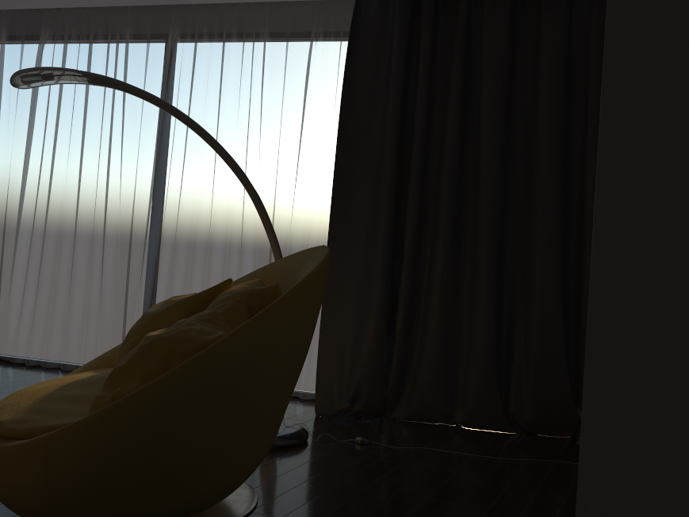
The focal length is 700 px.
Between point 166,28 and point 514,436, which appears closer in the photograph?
point 514,436

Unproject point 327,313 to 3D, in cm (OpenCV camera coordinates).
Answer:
(-10, 33, 427)

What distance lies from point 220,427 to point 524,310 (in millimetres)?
2305

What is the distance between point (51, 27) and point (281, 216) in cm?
240

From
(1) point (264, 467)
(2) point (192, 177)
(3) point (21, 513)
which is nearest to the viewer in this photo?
(3) point (21, 513)

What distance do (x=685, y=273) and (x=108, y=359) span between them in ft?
9.88

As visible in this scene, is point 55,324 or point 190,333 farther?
point 55,324

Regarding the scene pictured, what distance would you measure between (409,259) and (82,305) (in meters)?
2.62

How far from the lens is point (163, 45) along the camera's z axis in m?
5.18

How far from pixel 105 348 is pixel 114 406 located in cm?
344

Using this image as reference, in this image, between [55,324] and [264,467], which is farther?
[55,324]

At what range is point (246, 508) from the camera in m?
2.66

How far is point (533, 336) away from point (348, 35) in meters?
2.33

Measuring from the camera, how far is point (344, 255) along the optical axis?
427cm

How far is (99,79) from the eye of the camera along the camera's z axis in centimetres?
352

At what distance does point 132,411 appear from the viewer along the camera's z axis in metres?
1.99

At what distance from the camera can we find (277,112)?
483 centimetres

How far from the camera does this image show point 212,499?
229cm

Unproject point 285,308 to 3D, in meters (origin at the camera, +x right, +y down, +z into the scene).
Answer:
(-0.18, 0.16, 2.21)

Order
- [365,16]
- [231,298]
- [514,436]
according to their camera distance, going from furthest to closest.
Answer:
1. [365,16]
2. [514,436]
3. [231,298]

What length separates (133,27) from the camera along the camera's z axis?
5.26 metres

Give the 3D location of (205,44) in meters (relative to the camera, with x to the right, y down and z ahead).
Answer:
(-0.97, -1.52, 5.06)

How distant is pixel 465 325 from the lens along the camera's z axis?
162 inches
